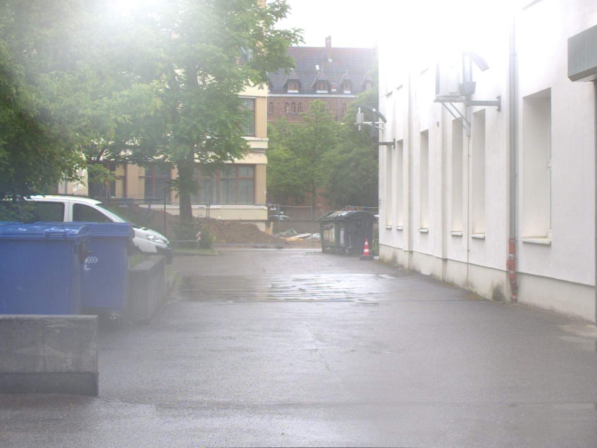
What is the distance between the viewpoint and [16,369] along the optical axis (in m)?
9.23

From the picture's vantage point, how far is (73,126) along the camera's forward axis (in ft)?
66.1

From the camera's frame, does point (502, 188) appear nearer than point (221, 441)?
No

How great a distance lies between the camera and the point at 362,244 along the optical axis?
40476 millimetres

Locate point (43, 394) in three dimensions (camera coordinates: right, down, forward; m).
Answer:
(-1.84, 1.22, 9.21)

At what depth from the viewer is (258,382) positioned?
11.3 m

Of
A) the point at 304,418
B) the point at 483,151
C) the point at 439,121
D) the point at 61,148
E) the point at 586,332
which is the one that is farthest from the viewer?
the point at 439,121

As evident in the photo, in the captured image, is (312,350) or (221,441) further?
(312,350)

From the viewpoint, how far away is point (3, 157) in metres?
18.6

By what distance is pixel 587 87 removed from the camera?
57.2 ft

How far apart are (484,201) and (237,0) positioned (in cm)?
2567

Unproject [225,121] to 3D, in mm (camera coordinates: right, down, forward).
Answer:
(-2614, -3623, 45664)

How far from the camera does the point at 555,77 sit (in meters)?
19.2

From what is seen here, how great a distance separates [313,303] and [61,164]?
16.0 ft

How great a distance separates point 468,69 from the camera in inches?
933

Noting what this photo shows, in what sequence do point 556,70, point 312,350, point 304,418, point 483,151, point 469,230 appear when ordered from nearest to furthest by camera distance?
point 304,418 < point 312,350 < point 556,70 < point 483,151 < point 469,230

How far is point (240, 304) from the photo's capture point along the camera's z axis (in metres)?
21.8

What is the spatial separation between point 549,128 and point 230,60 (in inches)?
1024

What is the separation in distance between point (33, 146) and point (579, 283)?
8668mm

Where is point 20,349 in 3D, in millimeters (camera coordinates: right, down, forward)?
(-2003, 895, 9222)

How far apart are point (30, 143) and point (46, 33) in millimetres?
2815

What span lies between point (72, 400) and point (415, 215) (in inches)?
900
